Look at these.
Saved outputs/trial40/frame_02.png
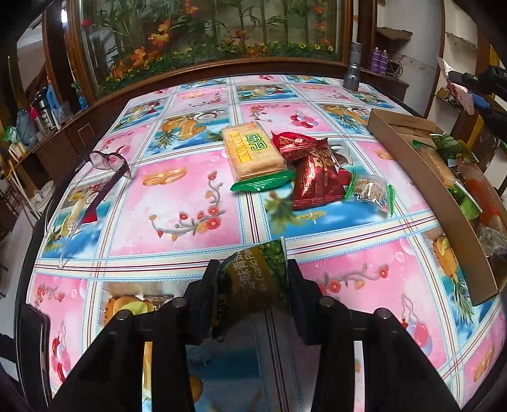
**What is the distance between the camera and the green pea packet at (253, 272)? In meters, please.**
0.108

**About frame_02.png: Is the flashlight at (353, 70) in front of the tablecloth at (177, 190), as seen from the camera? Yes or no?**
No.

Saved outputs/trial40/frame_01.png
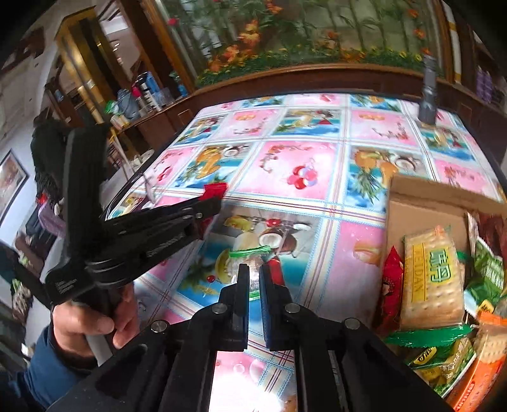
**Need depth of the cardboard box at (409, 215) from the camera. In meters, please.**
0.158

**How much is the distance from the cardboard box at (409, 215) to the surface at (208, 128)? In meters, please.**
0.479

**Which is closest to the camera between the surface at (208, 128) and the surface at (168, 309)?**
surface at (168, 309)

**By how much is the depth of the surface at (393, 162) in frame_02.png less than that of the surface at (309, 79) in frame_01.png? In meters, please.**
0.685

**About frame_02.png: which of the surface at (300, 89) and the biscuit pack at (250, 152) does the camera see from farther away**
surface at (300, 89)

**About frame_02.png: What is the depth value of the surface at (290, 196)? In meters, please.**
0.172

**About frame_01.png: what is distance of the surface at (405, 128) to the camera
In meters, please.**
0.248

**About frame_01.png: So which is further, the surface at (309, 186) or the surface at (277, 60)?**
surface at (277, 60)

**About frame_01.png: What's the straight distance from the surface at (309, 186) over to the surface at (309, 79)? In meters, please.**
1.055

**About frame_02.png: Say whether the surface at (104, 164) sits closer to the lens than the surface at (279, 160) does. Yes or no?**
No.

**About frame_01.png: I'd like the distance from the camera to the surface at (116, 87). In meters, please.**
1.341

